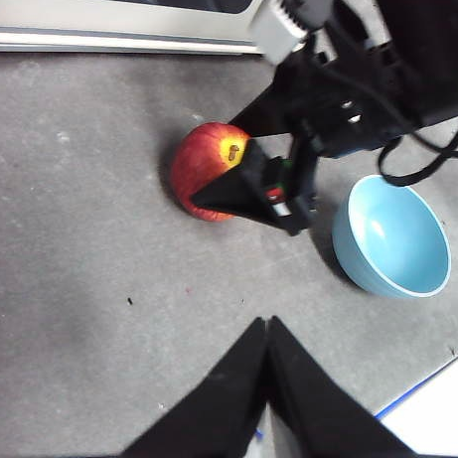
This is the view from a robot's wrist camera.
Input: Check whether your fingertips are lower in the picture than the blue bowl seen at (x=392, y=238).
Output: yes
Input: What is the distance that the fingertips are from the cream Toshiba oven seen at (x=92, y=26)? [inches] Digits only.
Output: 12.8
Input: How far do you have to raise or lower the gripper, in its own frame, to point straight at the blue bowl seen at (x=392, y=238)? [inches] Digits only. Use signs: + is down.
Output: 4.4
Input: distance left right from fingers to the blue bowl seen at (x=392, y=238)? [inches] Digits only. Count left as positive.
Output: -5.1
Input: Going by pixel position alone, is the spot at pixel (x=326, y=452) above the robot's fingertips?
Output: no
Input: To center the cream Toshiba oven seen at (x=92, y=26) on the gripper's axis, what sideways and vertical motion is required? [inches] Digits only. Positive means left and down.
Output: 5.4, -3.5
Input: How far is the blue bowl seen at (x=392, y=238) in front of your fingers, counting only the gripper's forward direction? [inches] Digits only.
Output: 12.9
